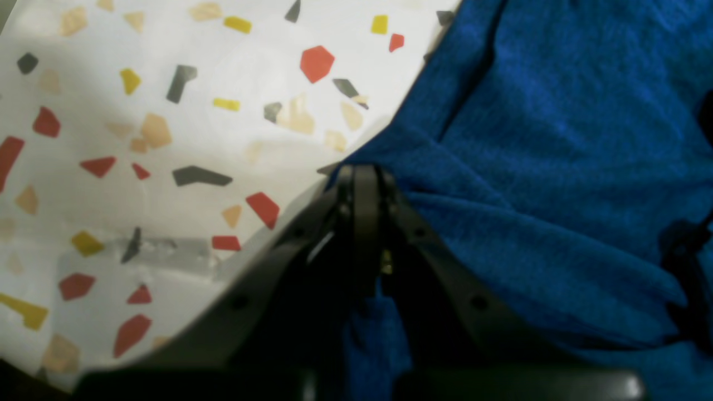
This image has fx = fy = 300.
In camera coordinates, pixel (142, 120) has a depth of five inches.
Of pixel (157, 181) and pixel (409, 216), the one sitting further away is pixel (157, 181).
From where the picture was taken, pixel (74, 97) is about five inches away.
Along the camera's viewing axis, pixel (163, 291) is five inches out.
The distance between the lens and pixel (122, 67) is five inches.
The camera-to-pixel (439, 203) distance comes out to five inches.
